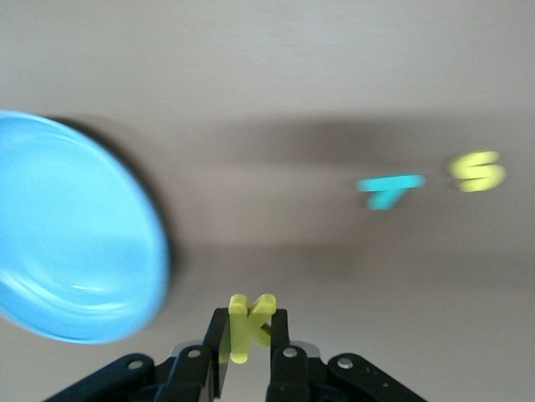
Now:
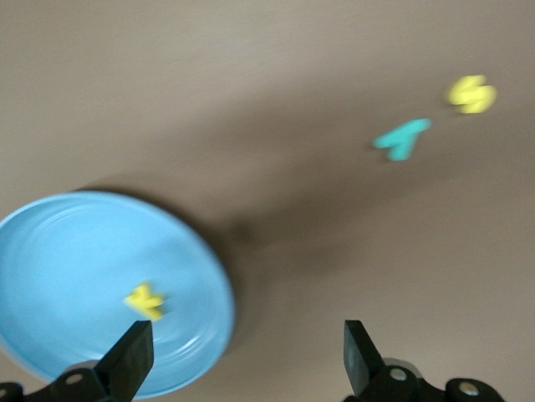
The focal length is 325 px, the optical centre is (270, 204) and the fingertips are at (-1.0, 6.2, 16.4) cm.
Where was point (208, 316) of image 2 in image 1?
[138, 289]
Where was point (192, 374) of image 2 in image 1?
[99, 335]
